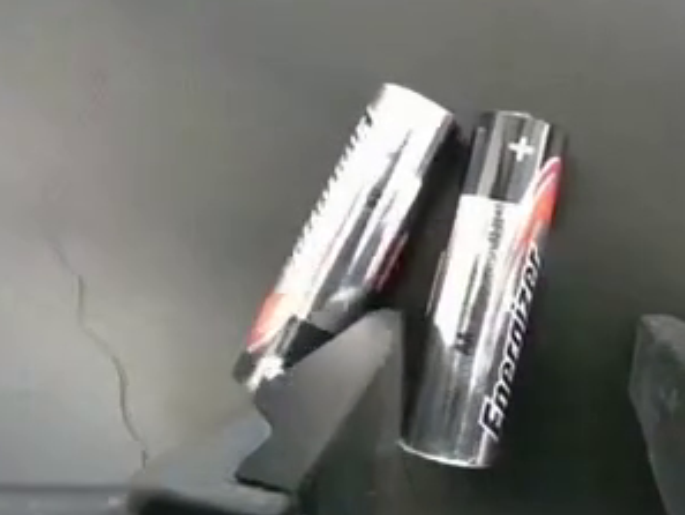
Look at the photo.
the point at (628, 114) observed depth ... 115 mm
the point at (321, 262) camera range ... 115 mm
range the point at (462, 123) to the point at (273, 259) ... 39 mm
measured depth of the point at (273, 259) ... 130 mm
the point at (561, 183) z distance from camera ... 116 mm
